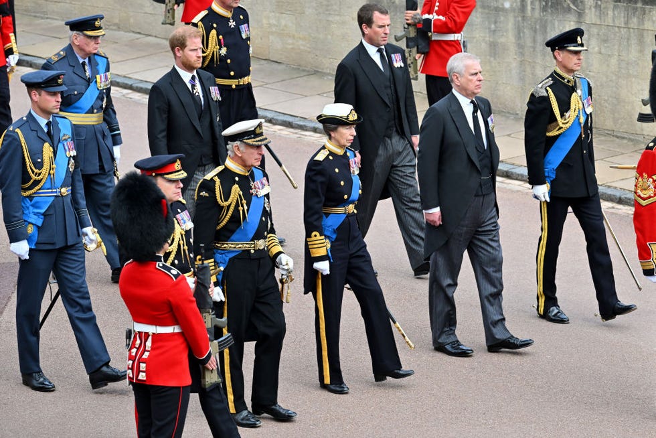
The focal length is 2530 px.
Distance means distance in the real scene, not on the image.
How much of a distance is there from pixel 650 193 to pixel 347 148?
241cm

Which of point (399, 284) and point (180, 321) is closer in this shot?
point (180, 321)

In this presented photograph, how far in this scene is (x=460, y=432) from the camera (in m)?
15.0

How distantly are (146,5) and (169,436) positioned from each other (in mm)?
25618

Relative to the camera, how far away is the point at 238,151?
15.1m

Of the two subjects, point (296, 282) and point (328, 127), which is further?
point (296, 282)

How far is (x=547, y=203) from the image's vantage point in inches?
753

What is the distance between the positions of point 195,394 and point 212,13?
20.4ft

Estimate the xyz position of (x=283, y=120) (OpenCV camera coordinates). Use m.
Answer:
(-0.53, -1.16, 29.97)

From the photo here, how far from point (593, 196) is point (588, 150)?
407mm

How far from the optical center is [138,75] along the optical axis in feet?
111

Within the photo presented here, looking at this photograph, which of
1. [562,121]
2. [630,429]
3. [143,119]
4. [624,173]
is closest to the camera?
[630,429]

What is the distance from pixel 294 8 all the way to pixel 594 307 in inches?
605

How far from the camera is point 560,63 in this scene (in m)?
19.1

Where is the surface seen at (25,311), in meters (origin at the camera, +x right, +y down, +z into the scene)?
(-1.95, 0.59, 16.23)

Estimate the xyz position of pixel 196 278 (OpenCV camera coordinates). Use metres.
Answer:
(-0.69, 0.31, 13.29)

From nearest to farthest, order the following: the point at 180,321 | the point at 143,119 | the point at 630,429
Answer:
the point at 180,321, the point at 630,429, the point at 143,119

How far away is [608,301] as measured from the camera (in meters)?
18.6

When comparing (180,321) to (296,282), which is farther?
(296,282)

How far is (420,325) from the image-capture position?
18906 mm

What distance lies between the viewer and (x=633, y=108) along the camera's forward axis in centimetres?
2748

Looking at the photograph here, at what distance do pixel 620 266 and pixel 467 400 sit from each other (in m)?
5.30

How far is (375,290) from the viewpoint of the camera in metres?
16.5
